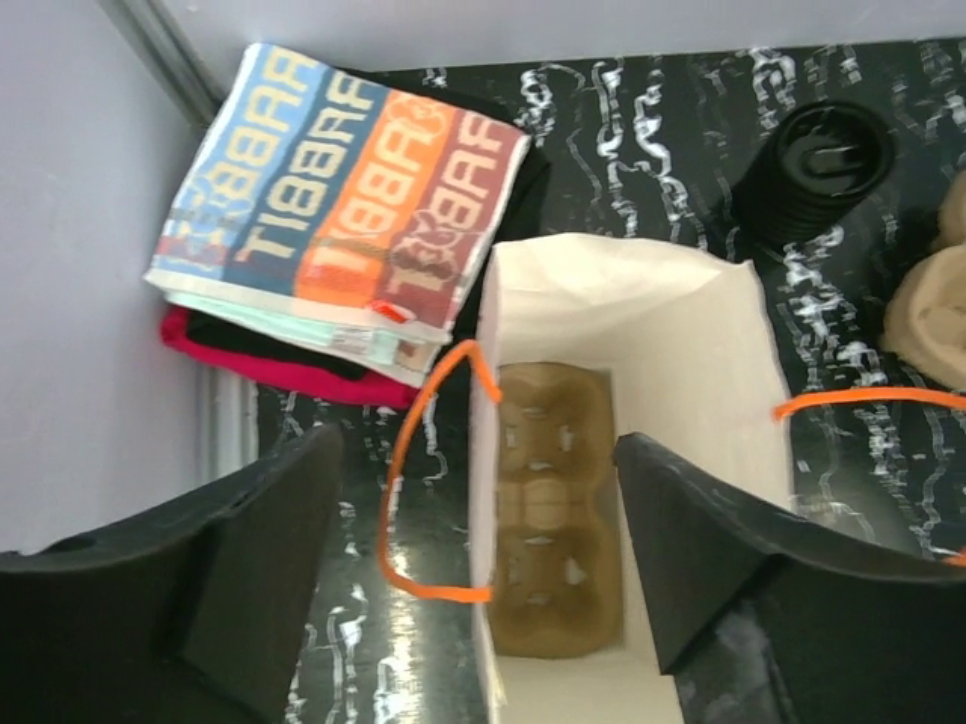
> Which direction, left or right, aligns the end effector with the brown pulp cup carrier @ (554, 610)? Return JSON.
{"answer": "right"}
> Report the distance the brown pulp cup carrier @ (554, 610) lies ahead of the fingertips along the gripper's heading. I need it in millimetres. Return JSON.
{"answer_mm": 66}
